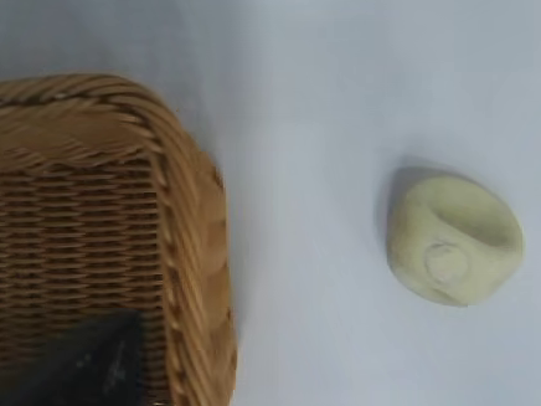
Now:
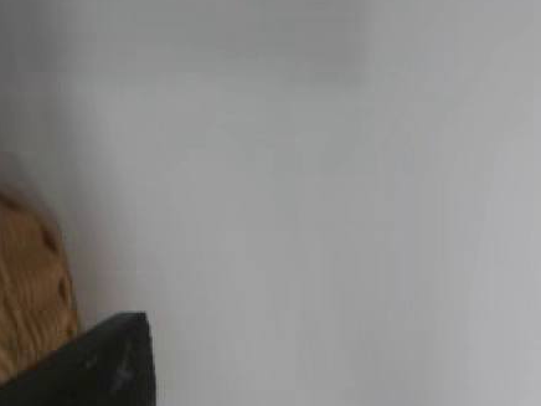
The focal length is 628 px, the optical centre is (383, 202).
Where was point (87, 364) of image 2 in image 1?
on the gripper
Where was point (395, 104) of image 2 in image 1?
[529, 33]
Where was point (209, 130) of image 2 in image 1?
[359, 54]
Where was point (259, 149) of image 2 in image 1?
[402, 72]
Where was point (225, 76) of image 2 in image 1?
[377, 5]
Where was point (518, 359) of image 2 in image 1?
out of view
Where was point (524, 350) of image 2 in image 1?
out of view
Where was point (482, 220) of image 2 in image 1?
out of view
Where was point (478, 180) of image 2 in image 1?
out of view
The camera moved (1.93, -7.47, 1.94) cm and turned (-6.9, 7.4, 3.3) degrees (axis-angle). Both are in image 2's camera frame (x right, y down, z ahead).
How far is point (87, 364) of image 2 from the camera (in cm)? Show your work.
Same point in image 1: it moves with the camera, so can't triangulate
Estimated depth ~ 9.5 cm
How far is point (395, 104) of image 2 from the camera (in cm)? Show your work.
Same point in image 1: (529, 33)
Lens distortion: small
With the camera's turn undone = (529, 33) rotated by (6.9, -7.4, -3.3) degrees = (437, -53)
Parallax in y = -53 - 104 = -157 px
Pixels from centre = -53 - 202 = -255 px
Depth = (focal length * move down - pixels from centre * move ahead) / parallax = (628 * (-7.47) - (-255) * 1.94) / (-157) = (-4691.16 - (-494.7)) / (-157) = -4196.46 / (-157) = 26.7 cm
